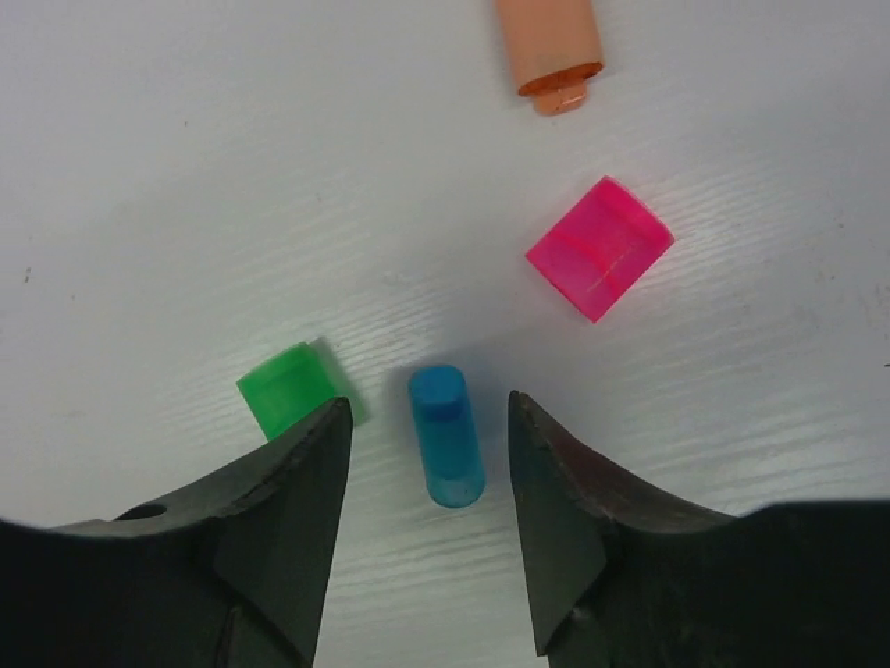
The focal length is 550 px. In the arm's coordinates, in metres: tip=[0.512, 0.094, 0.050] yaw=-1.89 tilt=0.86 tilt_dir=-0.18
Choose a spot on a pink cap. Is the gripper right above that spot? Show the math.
Pink cap: pixel (609, 237)
Going straight down, the gripper lands at: (432, 405)
Error right in the picture ≈ 0.048 m
Error up in the picture ≈ 0.044 m
Picture right, in the arm's axes = (cos(yaw), sin(yaw)) = (cos(-1.89), sin(-1.89)) = (-0.314, -0.949)
Picture up, in the arm's axes = (-sin(yaw), cos(yaw)) = (0.949, -0.314)
Move = error right · picture right + error up · picture up = 0.048 · (-0.314, -0.949) + 0.044 · (0.949, -0.314) = (0.027, -0.059) m
Target = tip + move = (0.512, 0.094) + (0.027, -0.059) = (0.539, 0.035) m
Length of the move = √(0.027² + (-0.059)²) = 0.065 m
Lined up (within 0.02 m)? 0.065 ≥ 0.02, so no
